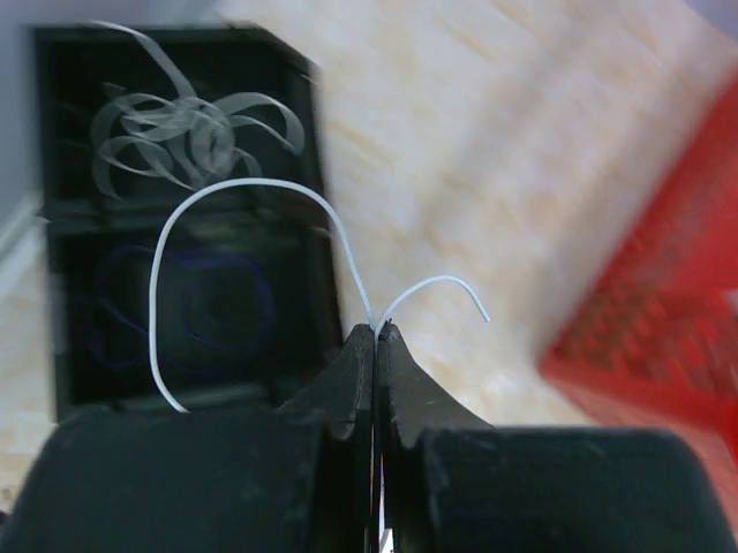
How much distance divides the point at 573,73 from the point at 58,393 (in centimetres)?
48.3

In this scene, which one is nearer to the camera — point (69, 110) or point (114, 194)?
point (69, 110)

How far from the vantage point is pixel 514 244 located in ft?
1.306

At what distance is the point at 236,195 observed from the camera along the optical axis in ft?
0.940

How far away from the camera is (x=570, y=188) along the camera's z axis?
1.355 ft

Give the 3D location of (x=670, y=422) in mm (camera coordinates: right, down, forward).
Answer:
(152, 75, 229)

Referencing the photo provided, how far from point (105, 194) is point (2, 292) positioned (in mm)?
101

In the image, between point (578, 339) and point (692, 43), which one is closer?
point (578, 339)

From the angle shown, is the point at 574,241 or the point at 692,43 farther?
the point at 692,43

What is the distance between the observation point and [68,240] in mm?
267

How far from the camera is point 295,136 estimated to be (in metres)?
0.330

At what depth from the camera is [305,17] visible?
0.382 meters

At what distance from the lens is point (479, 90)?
405mm

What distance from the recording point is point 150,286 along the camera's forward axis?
1.095 ft

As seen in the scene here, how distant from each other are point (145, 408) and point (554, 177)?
375mm

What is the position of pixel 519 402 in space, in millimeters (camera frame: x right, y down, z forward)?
(124, 108, 387)

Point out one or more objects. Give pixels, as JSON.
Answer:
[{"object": "white wire", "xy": [250, 180]}]

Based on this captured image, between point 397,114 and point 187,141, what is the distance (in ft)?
0.572
